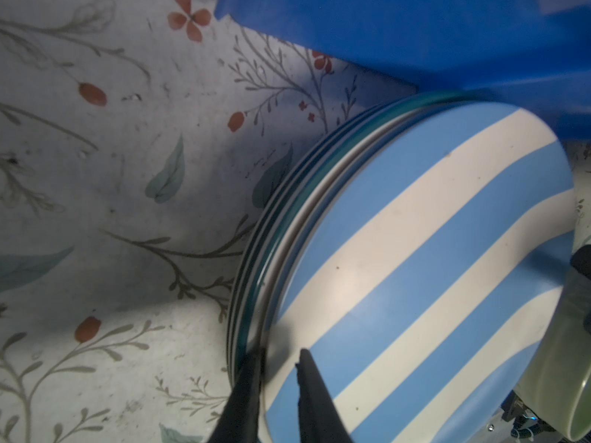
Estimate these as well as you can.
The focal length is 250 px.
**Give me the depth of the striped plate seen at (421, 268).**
Around 5.0 inches

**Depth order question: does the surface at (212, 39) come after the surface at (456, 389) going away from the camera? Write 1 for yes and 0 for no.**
0

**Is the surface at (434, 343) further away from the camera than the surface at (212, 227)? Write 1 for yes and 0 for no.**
1

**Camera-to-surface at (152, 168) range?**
Around 3.7 inches

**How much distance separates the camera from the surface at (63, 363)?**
Around 3.7 inches

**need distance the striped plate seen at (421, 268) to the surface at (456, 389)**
Around 3.8 inches

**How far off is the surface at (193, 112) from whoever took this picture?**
Around 3.7 inches

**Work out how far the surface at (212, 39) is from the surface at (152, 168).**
Around 2.0 inches

